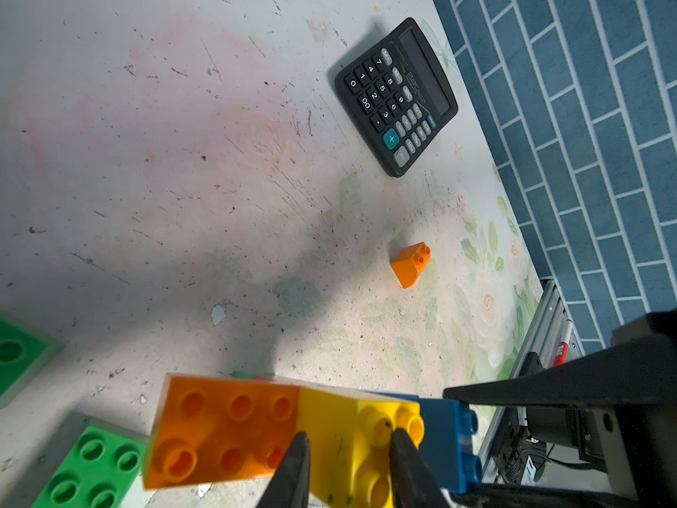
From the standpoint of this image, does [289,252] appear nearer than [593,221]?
Yes

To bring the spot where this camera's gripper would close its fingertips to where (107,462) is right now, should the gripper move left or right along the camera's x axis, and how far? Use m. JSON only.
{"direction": "left", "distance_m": 0.114}

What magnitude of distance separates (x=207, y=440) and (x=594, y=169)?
0.652 meters

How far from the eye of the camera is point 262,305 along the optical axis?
0.701ft

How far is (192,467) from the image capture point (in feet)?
0.283

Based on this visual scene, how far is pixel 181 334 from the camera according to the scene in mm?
180

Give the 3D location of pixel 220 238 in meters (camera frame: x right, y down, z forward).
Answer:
(-0.084, -0.009, 0.207)

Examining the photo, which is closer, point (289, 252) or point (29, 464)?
point (29, 464)

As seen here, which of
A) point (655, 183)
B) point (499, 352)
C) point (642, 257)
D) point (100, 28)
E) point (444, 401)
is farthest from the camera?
point (642, 257)

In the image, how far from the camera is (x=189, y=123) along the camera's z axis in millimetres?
213

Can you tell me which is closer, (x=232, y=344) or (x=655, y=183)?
(x=232, y=344)

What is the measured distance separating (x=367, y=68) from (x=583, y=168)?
1.441 feet

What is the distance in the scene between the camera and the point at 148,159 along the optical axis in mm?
192

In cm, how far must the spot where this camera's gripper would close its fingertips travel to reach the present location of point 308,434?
1.8

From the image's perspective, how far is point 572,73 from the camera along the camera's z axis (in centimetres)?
46.0

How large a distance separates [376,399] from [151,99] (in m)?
0.226

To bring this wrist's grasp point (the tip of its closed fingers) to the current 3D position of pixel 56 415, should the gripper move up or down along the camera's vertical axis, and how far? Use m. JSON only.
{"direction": "down", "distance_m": 0.019}

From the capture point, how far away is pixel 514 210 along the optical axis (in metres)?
0.593

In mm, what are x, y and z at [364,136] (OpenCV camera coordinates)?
(29, -120, 321)

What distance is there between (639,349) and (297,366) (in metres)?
0.194

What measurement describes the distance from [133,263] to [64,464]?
9.6 cm

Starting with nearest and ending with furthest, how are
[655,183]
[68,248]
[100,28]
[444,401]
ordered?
[444,401] → [68,248] → [100,28] → [655,183]

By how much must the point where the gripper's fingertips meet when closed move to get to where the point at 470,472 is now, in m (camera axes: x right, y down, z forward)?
(0.050, 0.027, 0.016)

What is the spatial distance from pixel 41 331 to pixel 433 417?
196 mm

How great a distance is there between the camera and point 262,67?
0.260m

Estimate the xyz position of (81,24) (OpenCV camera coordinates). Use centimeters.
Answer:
(-15.5, -13.0, 18.8)

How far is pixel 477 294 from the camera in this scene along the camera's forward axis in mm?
400
